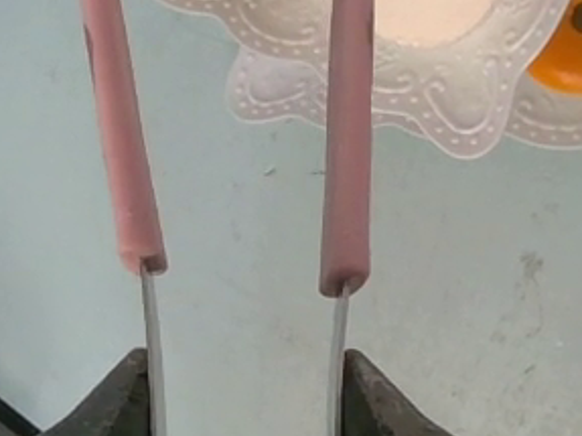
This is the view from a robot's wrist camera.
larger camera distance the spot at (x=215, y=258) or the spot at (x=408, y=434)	spot at (x=215, y=258)
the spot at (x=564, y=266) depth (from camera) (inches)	16.5
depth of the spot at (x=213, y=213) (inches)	20.3
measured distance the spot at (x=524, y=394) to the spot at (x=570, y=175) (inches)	4.3
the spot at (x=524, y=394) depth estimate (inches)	17.1
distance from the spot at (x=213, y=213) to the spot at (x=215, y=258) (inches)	1.0
